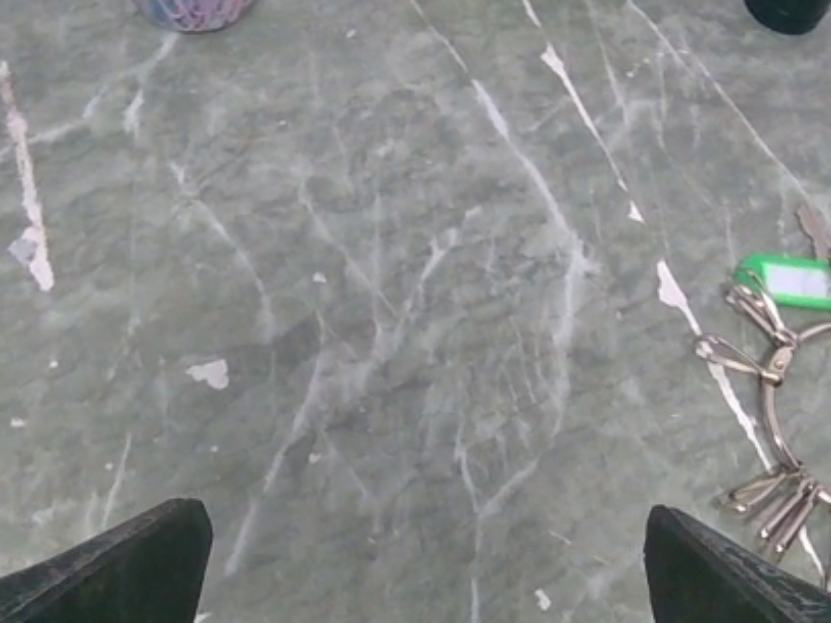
(1) with the green key @ 789,284 stationary, does the gripper need to move left to line up with it? Answer yes or no.
Solution: no
(2) Moving the gripper 0.07 m ahead, are its fingertips carried past the green key @ 789,284? Answer yes or no.
Solution: no
